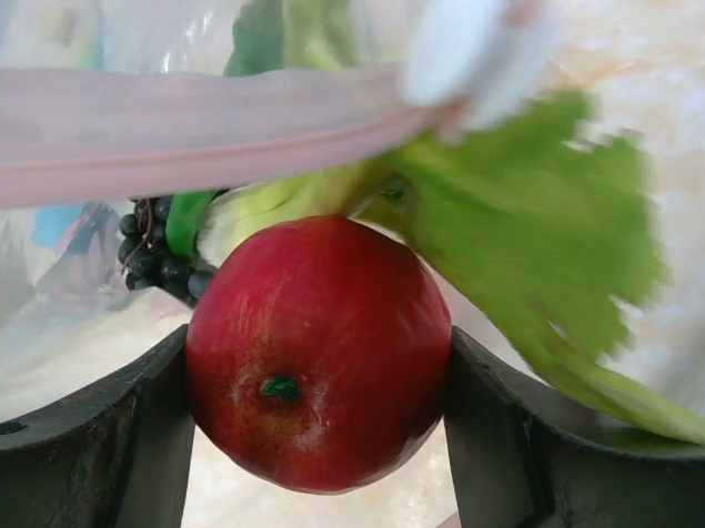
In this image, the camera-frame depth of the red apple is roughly 0.106 m.
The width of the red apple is 0.066 m.
